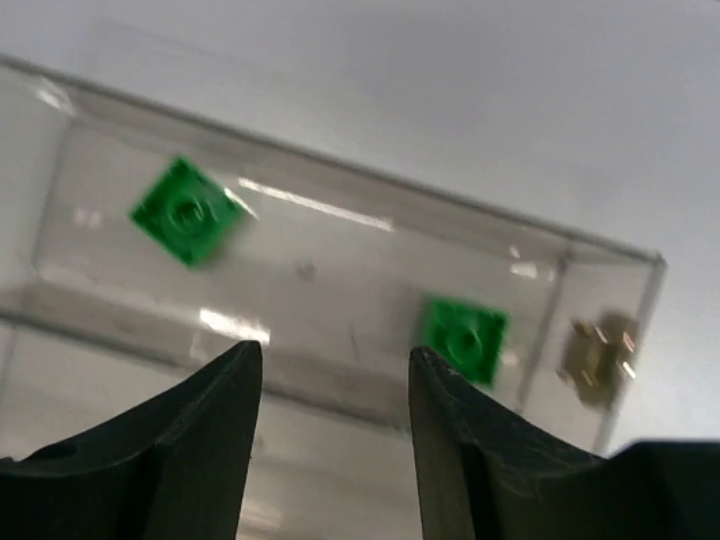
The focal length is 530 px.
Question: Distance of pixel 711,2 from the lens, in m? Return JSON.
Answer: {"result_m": 0.239}

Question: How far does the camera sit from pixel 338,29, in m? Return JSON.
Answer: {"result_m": 0.229}

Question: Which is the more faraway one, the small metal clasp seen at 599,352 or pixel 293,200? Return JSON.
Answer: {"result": "pixel 293,200"}

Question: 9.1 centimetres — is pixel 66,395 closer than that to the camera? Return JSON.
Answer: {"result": false}

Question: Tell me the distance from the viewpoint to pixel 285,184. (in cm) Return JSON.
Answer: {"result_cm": 22.9}

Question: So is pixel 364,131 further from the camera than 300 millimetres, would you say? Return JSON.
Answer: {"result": false}

